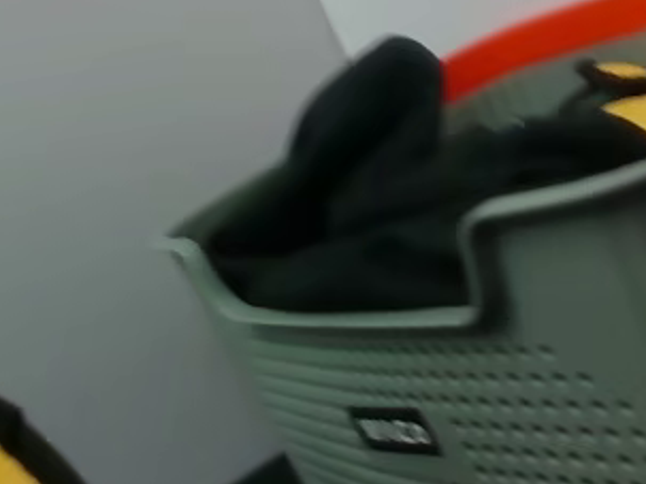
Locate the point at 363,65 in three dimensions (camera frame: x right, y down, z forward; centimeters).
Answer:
(1.7, -7.5, 55.5)

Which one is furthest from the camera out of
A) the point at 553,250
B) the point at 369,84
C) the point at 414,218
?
the point at 369,84

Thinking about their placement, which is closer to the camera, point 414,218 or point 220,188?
point 414,218

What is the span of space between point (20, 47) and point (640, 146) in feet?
1.40

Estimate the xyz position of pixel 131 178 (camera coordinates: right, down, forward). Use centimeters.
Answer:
(-11.6, -3.9, 77.6)

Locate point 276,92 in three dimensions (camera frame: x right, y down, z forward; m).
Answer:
(-0.030, -0.095, 0.828)

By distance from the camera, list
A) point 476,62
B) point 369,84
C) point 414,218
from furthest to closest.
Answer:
point 476,62
point 369,84
point 414,218

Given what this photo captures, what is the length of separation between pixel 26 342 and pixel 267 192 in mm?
244

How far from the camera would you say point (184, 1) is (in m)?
0.80

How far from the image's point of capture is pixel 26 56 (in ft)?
2.46

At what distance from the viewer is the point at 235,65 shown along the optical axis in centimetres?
81.4

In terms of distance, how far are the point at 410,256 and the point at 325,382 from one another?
113 millimetres

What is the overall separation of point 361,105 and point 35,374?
302 millimetres

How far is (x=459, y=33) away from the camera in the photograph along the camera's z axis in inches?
30.08

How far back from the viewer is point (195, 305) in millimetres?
787

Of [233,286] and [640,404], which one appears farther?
[233,286]

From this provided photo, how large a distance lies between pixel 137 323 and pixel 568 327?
41.9 cm

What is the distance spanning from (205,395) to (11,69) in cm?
22.9

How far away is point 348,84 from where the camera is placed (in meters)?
0.56

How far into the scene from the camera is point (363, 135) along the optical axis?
0.55 m

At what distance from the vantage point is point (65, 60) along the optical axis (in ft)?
2.49

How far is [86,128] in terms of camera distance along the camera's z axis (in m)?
0.76
